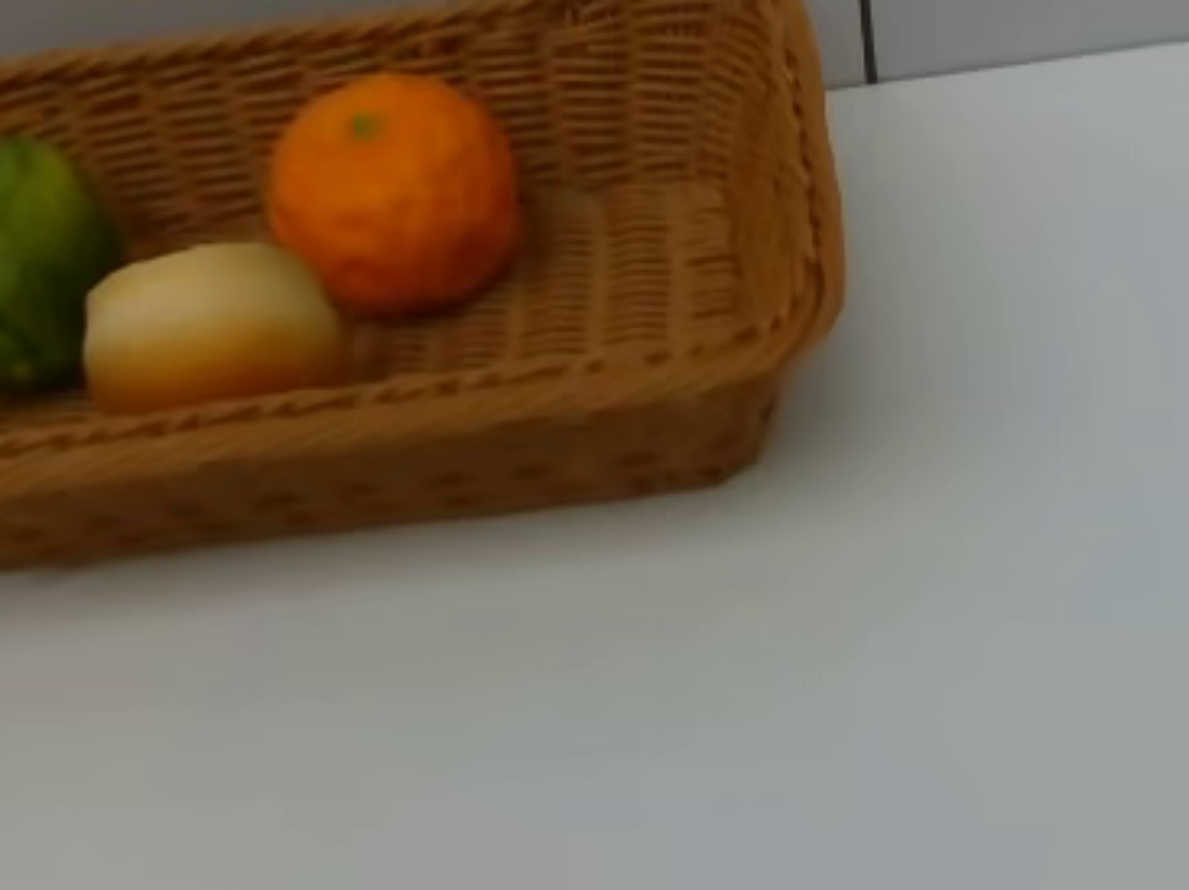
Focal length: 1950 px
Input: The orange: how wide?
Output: Approximately 7.0 centimetres.
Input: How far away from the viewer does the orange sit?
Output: I'd estimate 56.4 centimetres.
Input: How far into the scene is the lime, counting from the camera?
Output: Around 55.3 centimetres.
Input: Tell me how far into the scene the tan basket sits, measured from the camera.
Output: About 48.5 centimetres.
